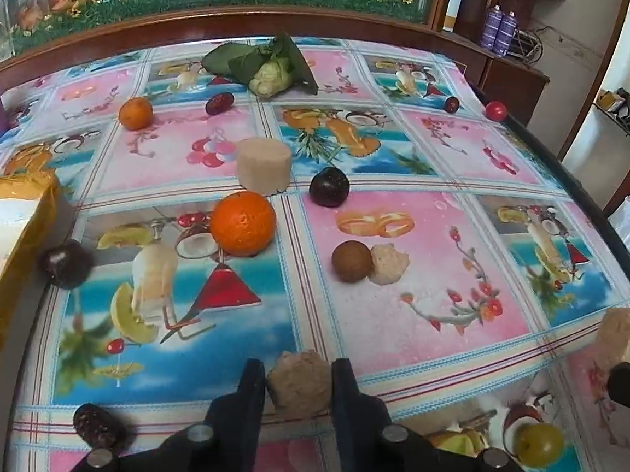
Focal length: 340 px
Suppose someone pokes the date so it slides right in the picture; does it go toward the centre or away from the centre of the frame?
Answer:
toward the centre
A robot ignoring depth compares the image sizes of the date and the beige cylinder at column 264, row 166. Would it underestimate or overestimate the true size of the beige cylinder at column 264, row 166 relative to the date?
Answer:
underestimate
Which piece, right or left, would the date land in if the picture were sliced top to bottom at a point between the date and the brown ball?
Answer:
left
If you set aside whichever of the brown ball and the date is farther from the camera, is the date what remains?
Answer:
yes
